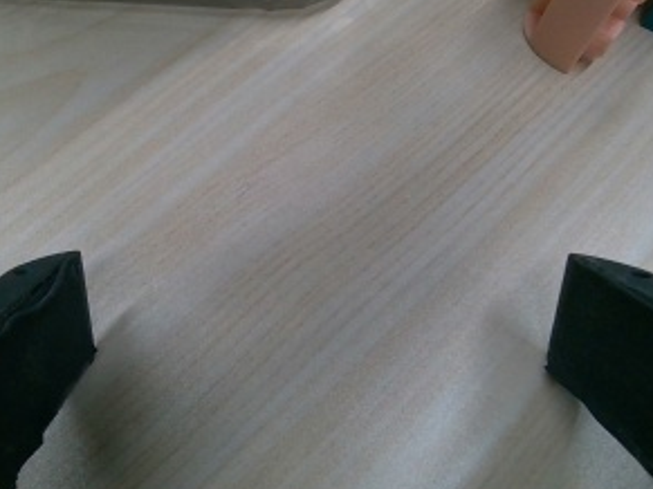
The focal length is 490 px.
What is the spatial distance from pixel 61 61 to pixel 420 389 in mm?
125

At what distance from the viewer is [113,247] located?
106 mm

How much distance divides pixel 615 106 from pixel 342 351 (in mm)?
100

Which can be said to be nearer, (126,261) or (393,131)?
(126,261)

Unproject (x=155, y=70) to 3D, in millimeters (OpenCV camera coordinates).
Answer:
(-47, -48, 130)

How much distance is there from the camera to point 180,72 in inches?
5.12

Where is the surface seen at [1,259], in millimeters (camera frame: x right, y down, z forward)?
(-73, 3, 103)

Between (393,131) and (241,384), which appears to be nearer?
(241,384)

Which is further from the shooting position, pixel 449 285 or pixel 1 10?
pixel 1 10

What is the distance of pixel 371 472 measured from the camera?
0.301 feet

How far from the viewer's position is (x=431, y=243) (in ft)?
0.374

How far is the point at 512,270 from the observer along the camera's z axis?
0.371 ft

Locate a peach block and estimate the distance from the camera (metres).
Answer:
(580, 19), 0.131 metres

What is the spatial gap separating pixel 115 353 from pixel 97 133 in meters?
0.058

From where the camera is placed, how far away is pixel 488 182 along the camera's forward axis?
123 millimetres

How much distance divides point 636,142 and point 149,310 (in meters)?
0.127

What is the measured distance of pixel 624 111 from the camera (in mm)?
136

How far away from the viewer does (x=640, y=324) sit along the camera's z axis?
0.245 ft
